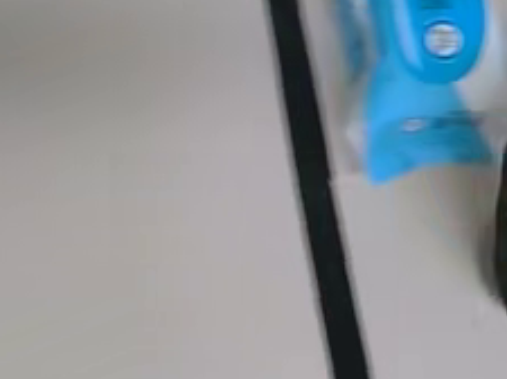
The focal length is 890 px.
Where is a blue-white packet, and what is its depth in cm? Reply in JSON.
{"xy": [431, 89], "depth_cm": 40.2}
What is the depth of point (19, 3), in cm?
46.1
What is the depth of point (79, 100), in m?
0.443
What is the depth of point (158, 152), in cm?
43.5
